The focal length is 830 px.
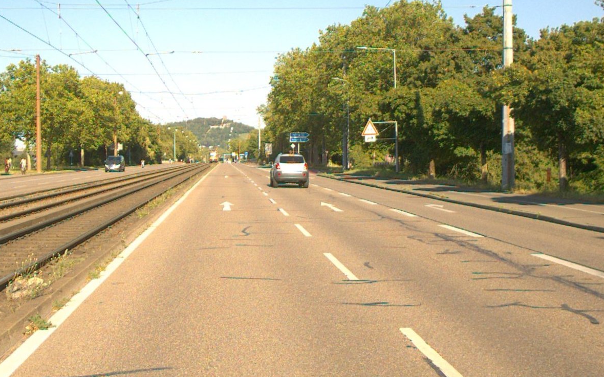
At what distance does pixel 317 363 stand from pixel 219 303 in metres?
2.59

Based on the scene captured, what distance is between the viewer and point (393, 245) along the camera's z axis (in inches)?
584

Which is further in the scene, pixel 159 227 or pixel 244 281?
pixel 159 227

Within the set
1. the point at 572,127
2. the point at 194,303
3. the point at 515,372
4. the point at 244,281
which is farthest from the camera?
the point at 572,127

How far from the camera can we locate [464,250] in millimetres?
14165

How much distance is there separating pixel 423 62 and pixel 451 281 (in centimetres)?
5624

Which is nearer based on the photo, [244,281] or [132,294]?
[132,294]

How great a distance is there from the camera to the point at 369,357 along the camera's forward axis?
258 inches

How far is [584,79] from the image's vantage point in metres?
29.4

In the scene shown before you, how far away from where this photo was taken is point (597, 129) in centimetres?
2873

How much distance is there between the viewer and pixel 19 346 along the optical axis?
6.63 meters

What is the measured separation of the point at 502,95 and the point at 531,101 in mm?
987

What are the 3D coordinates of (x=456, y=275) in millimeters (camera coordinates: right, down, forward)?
(2015, 1092, 11045)

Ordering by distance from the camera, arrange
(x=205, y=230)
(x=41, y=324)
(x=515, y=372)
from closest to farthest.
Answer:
(x=515, y=372)
(x=41, y=324)
(x=205, y=230)

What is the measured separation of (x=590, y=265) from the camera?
1237 centimetres

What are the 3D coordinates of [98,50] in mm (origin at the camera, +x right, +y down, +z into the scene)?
(-8395, -5426, 33502)

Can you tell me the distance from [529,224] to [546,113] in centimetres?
1128

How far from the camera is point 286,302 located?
28.9 ft

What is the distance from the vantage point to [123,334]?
714 centimetres

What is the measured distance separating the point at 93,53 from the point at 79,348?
93.7 feet

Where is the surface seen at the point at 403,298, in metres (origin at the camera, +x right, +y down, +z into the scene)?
(1.12, 1.16, 9.33)

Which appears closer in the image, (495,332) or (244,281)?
(495,332)

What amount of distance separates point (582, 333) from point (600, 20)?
26591 millimetres
